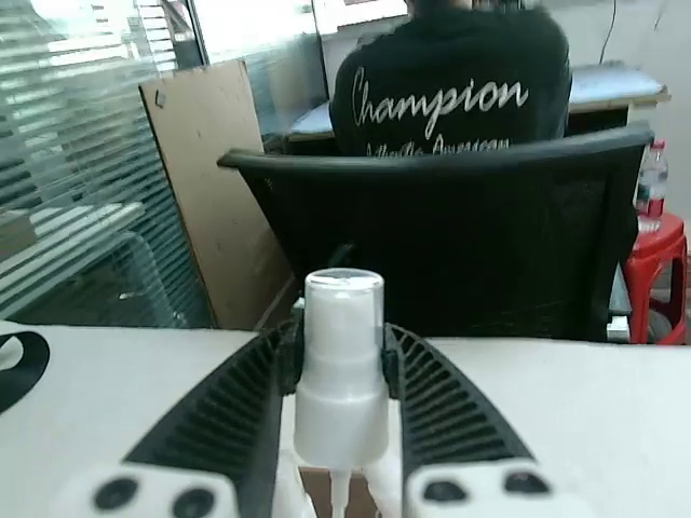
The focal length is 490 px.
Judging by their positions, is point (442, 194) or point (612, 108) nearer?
point (442, 194)

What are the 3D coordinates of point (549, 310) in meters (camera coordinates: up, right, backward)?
(-0.066, 0.252, -0.630)

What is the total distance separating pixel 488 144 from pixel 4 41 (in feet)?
2.746

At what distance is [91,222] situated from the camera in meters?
0.996

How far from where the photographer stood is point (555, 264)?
590 mm

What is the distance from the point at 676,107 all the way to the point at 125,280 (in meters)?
1.976

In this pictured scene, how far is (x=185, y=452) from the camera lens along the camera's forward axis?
0.085 m

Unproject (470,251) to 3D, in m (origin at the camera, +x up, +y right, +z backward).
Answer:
(0.009, 0.140, -0.585)

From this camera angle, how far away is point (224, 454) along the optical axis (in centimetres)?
8.7

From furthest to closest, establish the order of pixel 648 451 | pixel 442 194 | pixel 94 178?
pixel 94 178 → pixel 442 194 → pixel 648 451

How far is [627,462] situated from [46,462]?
493mm

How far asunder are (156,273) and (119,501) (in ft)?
3.840

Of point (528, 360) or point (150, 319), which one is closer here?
point (528, 360)

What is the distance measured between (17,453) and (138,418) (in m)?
0.110

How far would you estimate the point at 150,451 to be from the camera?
8.3cm

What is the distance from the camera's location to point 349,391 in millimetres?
127

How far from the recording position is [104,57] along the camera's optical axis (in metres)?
1.023

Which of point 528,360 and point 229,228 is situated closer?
point 528,360

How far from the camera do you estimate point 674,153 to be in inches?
73.85

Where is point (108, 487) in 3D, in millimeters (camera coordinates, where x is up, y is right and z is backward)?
(-34, -36, -72)

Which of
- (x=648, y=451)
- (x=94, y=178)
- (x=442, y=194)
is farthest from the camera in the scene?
(x=94, y=178)

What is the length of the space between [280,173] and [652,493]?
0.466 meters

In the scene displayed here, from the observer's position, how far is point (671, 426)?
0.396 m
